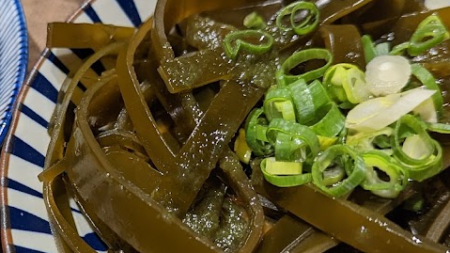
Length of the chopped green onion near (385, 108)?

0.019 m

